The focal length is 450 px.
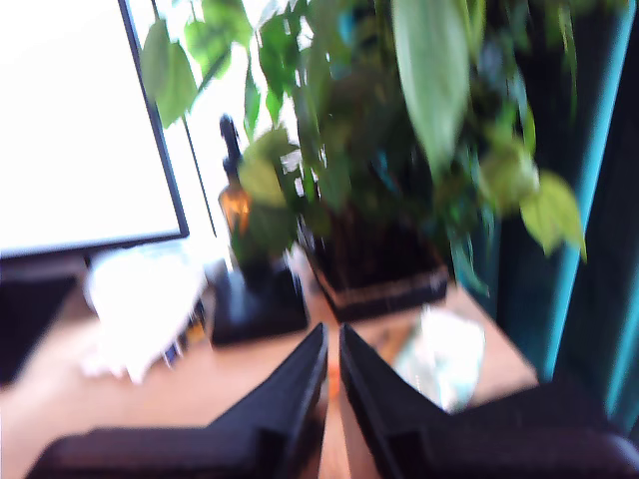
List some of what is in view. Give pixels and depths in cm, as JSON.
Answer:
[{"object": "potted plant", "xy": [378, 181], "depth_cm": 40.8}]

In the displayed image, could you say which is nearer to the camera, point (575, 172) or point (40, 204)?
point (40, 204)

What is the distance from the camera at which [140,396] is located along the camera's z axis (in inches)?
16.07

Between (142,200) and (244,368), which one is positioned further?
(244,368)

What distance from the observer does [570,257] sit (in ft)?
1.935

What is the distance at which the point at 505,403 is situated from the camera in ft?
1.077

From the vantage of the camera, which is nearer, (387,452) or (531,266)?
(387,452)

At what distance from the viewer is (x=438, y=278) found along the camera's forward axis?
17.60 inches

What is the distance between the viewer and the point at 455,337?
1.331ft

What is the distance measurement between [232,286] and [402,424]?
0.431m

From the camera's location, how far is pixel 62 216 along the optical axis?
1.273 feet

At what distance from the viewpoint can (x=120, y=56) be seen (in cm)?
33.8

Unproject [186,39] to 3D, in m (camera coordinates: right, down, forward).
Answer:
(-0.121, -0.174, 0.396)

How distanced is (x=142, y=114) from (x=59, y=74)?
6.2 centimetres

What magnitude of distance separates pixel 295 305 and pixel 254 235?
9.4 centimetres

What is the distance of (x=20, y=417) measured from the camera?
1.314ft

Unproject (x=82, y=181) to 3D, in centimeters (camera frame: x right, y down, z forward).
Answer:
(-20.0, -4.8, 37.6)

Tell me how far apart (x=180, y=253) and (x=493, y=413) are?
13.88 inches
